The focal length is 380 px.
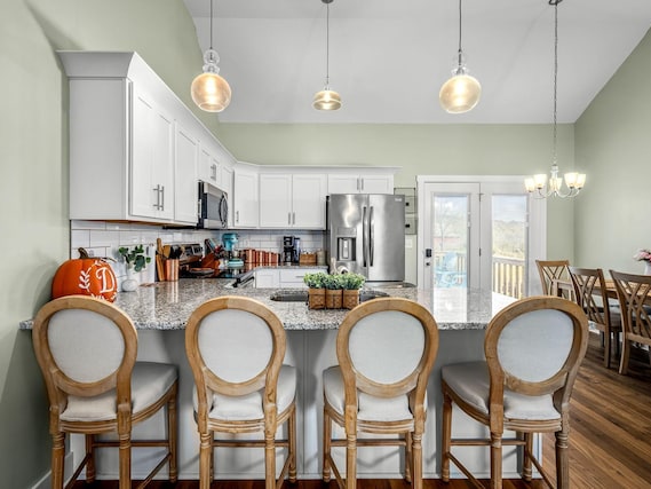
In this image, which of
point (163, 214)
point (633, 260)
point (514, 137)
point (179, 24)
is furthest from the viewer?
point (514, 137)

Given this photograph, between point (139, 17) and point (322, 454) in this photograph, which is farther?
point (139, 17)

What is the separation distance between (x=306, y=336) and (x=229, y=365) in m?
0.53

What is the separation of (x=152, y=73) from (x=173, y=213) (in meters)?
0.87

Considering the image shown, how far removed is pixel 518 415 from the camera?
5.10 feet

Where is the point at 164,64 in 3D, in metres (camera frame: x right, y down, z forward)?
(-1.38, -1.53, 3.20)

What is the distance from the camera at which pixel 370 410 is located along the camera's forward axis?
1515mm

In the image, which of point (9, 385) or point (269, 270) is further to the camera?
point (269, 270)

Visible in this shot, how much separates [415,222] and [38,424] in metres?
4.35

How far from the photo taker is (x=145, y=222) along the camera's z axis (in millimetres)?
2509

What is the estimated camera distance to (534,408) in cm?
156

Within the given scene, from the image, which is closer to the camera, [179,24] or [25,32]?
[25,32]

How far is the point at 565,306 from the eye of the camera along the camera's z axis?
4.76 ft

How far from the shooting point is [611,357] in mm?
3671

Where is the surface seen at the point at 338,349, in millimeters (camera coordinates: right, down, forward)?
(48, 404, 1450)

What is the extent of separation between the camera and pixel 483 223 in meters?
5.14

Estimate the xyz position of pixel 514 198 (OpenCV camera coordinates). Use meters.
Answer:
(2.55, -0.62, 5.15)

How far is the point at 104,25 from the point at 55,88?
2.32ft

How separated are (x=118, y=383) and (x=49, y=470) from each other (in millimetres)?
879

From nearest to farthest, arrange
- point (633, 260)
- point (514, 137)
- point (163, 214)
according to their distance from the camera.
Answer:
point (163, 214), point (633, 260), point (514, 137)

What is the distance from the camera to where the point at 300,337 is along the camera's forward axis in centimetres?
191

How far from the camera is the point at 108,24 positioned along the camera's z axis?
231cm

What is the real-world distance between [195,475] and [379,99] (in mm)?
4324
